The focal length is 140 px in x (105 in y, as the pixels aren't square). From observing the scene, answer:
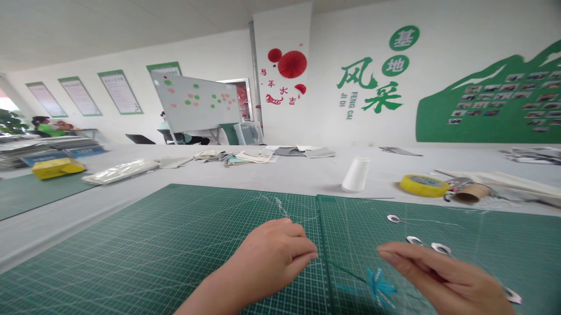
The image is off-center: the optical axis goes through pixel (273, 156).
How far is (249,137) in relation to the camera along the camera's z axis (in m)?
2.785

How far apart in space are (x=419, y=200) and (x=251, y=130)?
2.681 m

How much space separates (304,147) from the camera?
1.015 meters

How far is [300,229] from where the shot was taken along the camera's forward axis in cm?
20.0

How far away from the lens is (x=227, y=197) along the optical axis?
1.595 feet

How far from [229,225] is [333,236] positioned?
0.260 metres

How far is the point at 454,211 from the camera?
1.287ft

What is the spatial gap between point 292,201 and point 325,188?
16.7 centimetres

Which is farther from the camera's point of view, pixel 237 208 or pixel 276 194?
pixel 276 194

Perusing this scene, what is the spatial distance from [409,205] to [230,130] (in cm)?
267.6

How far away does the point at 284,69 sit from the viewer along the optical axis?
222.4cm

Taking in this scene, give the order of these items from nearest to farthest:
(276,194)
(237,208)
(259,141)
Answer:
1. (237,208)
2. (276,194)
3. (259,141)

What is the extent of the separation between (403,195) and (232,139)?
264.7cm

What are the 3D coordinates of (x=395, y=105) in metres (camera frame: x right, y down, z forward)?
(2.339, -1.305, 2.596)

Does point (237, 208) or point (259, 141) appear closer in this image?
point (237, 208)

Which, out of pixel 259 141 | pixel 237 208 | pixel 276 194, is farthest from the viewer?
pixel 259 141

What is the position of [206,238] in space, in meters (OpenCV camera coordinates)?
(-0.161, 0.260, 0.326)

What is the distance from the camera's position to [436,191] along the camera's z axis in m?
0.455

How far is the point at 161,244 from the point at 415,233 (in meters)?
0.603

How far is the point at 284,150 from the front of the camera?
1.016 metres

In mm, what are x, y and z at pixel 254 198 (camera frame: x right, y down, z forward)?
(-64, 192, 468)

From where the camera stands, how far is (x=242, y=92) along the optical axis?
311.7 cm
